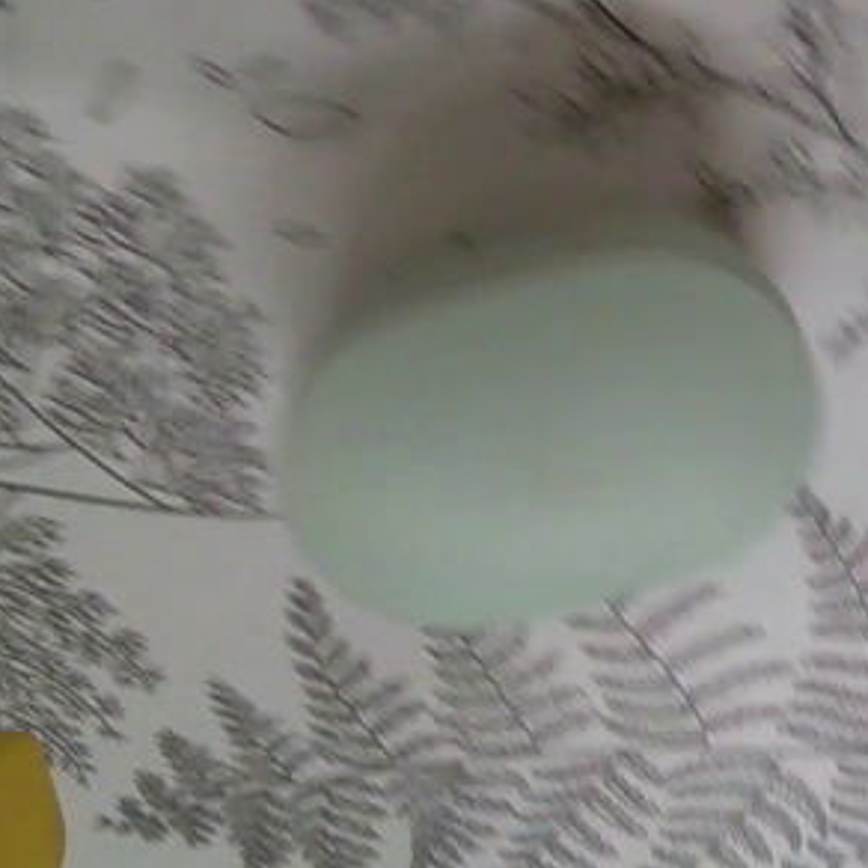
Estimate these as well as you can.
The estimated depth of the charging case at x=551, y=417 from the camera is 4.9 inches.
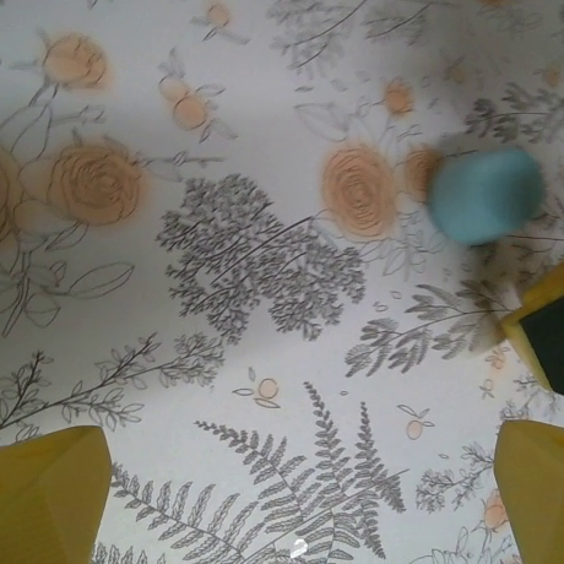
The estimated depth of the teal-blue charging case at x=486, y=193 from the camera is 8.1 inches.
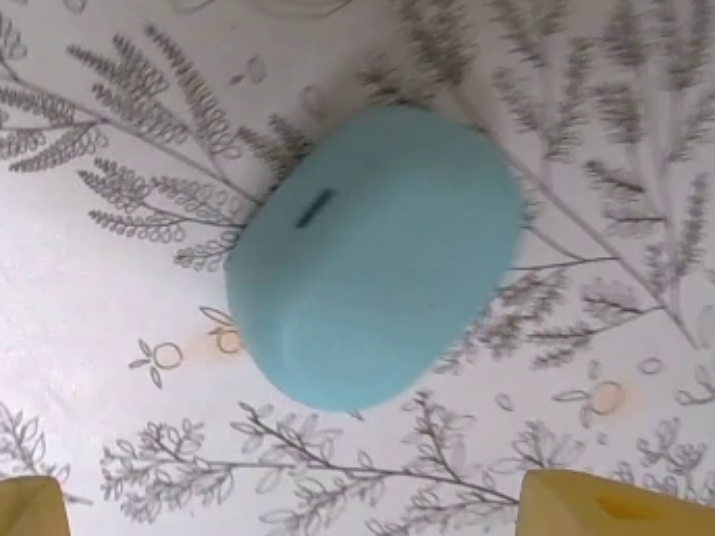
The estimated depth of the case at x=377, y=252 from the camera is 5.5 inches.
